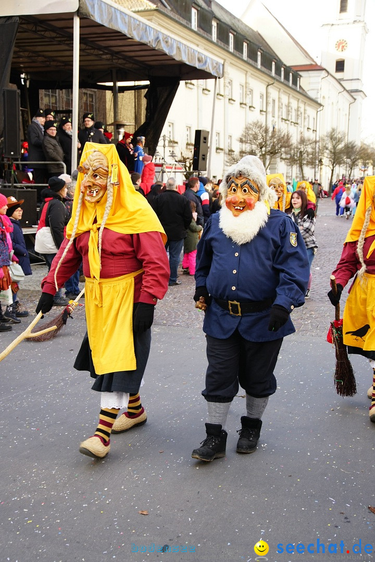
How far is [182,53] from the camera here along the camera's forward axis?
1485 centimetres

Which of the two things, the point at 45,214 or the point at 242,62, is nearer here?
the point at 45,214

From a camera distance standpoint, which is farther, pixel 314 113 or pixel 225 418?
pixel 314 113

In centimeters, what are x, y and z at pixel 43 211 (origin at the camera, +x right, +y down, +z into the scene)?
(-220, -107, 909)

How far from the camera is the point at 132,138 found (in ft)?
58.6

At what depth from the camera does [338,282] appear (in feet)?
15.4

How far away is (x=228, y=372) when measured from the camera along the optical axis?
12.3ft

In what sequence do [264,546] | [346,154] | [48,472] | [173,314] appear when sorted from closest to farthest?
[264,546] < [48,472] < [173,314] < [346,154]

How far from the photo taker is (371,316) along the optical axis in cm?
446

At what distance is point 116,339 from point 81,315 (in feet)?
15.3

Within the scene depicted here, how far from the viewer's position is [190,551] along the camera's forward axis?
2.80m

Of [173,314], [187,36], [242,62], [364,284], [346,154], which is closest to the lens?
[364,284]

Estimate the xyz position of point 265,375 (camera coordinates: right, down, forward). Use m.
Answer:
(0.50, 0.61, 3.82)

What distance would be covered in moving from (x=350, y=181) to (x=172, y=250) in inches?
2016

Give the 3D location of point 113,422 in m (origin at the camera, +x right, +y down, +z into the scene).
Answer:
(-0.48, 0.93, 3.88)

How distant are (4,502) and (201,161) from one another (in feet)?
53.0

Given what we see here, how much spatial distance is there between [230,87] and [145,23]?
2745cm

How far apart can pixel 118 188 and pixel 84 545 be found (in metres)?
2.18

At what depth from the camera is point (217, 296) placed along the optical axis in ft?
12.4

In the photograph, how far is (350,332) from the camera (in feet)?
15.4

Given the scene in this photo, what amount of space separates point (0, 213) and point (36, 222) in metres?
5.15

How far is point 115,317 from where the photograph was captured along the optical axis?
12.6ft

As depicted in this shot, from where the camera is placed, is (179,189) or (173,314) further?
(179,189)
